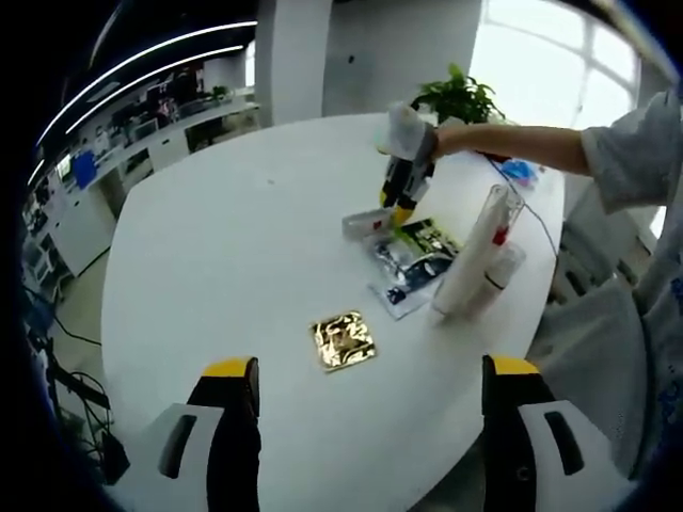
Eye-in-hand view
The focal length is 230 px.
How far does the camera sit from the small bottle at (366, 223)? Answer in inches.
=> about 13.9 in
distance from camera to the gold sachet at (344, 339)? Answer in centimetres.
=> about 24.7 cm
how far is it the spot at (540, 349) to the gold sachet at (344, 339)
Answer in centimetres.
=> about 28.2 cm
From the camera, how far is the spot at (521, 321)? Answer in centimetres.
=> about 27.5 cm
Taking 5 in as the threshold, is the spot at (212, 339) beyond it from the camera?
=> yes
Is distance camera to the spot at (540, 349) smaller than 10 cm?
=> no
